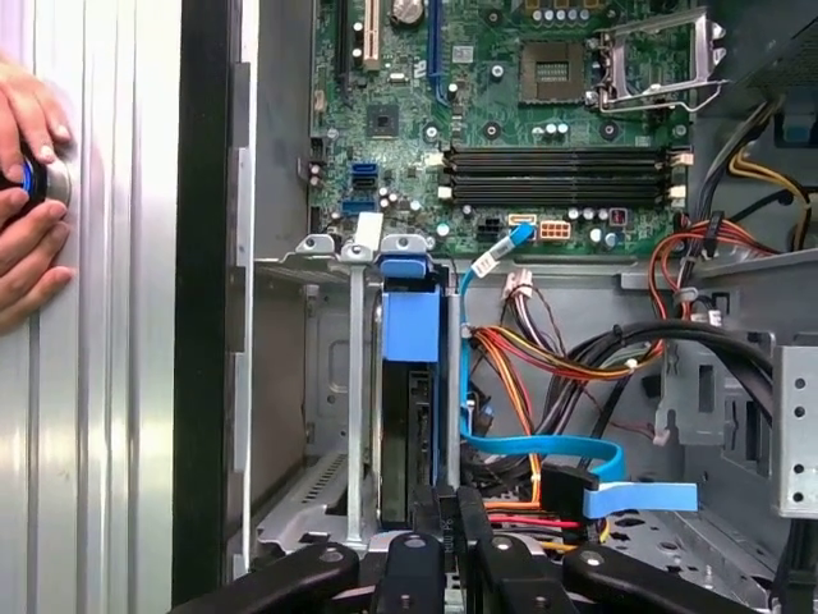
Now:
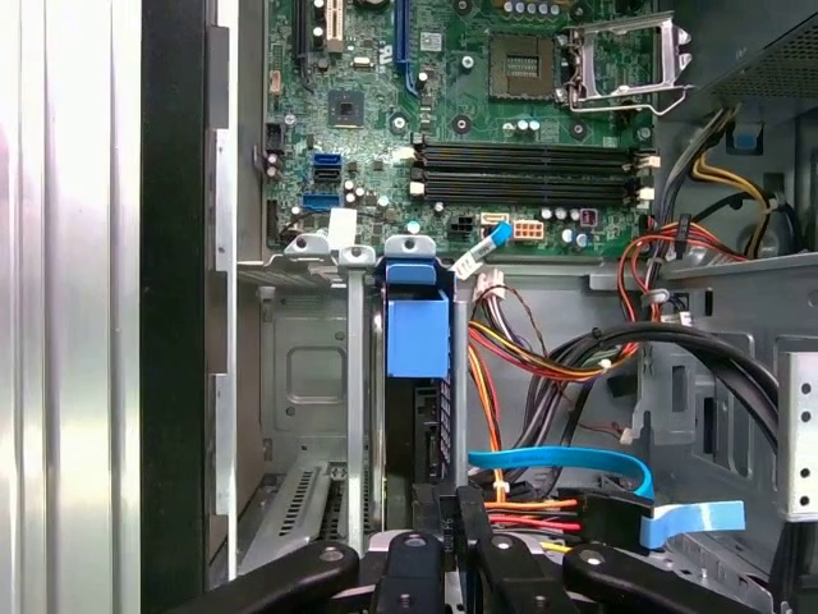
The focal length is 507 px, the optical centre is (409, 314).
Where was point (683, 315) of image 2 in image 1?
[711, 314]
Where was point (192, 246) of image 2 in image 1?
[216, 246]
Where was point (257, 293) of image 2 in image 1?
[301, 291]
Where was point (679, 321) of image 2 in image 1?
[707, 320]
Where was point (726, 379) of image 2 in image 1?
[742, 377]
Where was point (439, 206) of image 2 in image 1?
[466, 209]
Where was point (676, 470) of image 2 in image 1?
[707, 472]
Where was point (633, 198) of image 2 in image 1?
[664, 197]
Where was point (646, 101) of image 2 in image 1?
[681, 98]
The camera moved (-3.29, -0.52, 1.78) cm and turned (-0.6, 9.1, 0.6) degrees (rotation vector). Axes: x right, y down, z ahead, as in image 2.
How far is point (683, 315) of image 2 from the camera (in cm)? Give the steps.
Match in image 1: (711, 314)
Lens distortion: small
With the camera's turn undone = (711, 314) rotated by (0.6, -9.1, -0.6) degrees = (611, 306)
Shift in x = 611 - 683 = -72 px
Pixels from centre = 611 - 409 = 202 px
Depth = (focal length * move right - pixels from centre * move ahead) / shift = (507 * (-3.29) - 202 * 1.78) / (-72) = (-1668.03 - 359.56) / (-72) = -2027.59 / (-72) = 28.2 cm
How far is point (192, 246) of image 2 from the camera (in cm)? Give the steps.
Match in image 1: (216, 246)
Lens distortion: small
With the camera's turn undone = (216, 246) rotated by (0.6, -9.1, -0.6) degrees = (116, 238)
Shift in x = 116 - 192 = -76 px
Pixels from centre = 116 - 409 = -293 px
Depth = (focal length * move right - pixels from centre * move ahead) / shift = (507 * (-3.29) - (-293) * 1.78) / (-76) = (-1668.03 - (-521.54)) / (-76) = -1146.49 / (-76) = 15.1 cm
